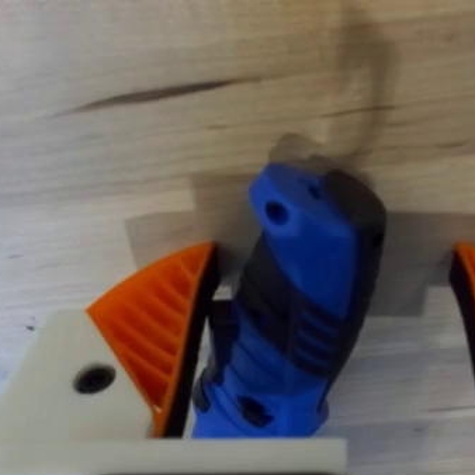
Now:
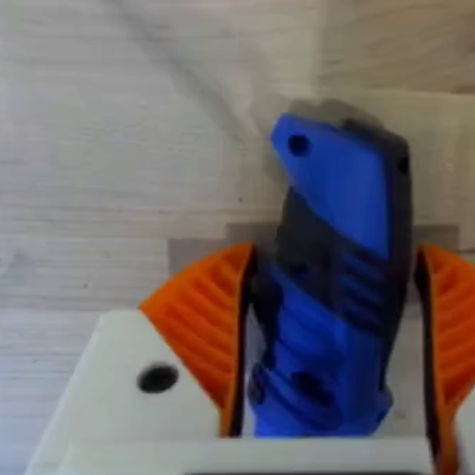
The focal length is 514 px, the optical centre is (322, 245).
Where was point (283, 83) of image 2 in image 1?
out of view
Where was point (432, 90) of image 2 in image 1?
out of view
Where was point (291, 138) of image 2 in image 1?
moved
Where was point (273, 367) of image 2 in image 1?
moved
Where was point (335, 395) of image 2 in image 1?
moved
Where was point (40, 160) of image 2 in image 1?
out of view
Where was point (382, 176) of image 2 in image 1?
moved
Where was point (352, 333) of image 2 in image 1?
moved
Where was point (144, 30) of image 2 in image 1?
out of view
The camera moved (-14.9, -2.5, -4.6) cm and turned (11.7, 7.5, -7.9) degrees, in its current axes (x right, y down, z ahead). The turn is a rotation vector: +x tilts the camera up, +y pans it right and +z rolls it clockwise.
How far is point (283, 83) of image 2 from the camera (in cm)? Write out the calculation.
Match in image 1: out of view, so can't triangulate
Estimated depth ≈ 17.7 cm
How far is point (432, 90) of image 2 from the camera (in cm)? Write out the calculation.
Match in image 1: out of view, so can't triangulate
Estimated depth ≈ 18.1 cm
